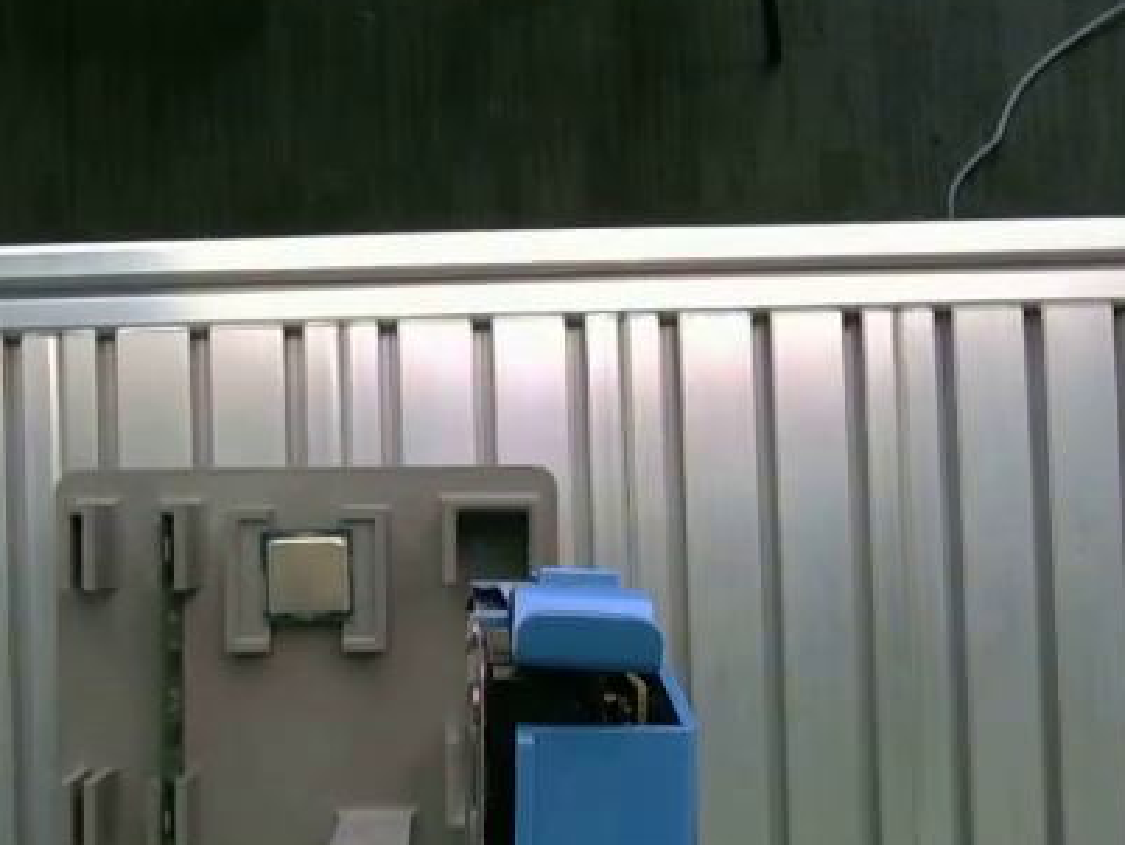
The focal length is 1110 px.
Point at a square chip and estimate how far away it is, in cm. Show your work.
Position in the image: (312, 577)
Edges: (305, 532), (310, 618)
Apparent span = √((310 - 305)² + (618 - 532)²) = 86 px
Physical span ≈ 3.5 cm
Distance from the camera = focal length × physical span / apparent span = 1110 × 3.5 / 86 = 45.2 cm
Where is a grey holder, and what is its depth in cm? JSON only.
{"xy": [295, 807], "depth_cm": 45.4}
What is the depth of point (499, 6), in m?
1.283
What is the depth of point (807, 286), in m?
0.471
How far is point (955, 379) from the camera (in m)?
0.473
